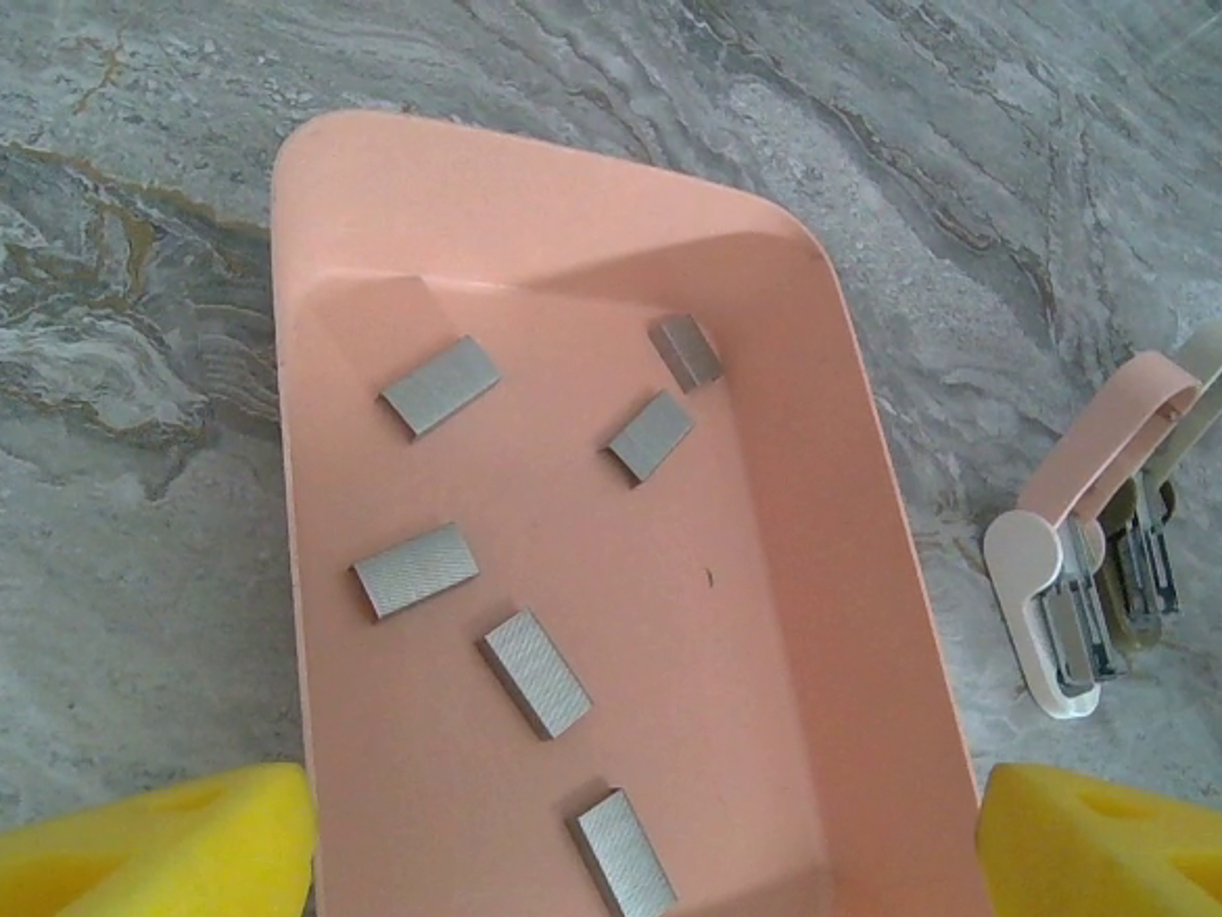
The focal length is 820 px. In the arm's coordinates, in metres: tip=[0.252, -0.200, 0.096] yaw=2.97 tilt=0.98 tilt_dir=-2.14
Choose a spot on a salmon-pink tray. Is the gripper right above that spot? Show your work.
Salmon-pink tray: at (878, 544)
Going straight down, the gripper lands at: (438, 832)
Offset right in the picture ≈ 0.086 m
Offset up in the picture ≈ 0.063 m
Picture right, in the arm's axes = (cos(yaw), sin(yaw)) = (cos(2.97), sin(2.97)) = (-0.985, 0.171)
Picture up, in the arm's axes = (-sin(yaw), cos(yaw)) = (-0.171, -0.985)
Move = offset right · picture right + offset up · picture up = 0.086 · (-0.985, 0.171) + 0.063 · (-0.171, -0.985) = (-0.095, -0.047) m
Target = tip + move = (0.252, -0.200) + (-0.095, -0.047) = (0.157, -0.247) m
Distance to move = √((-0.095)² + (-0.047)²) = 0.106 m
Lined up (within 0.02 m)? 0.106 ≥ 0.02, so no
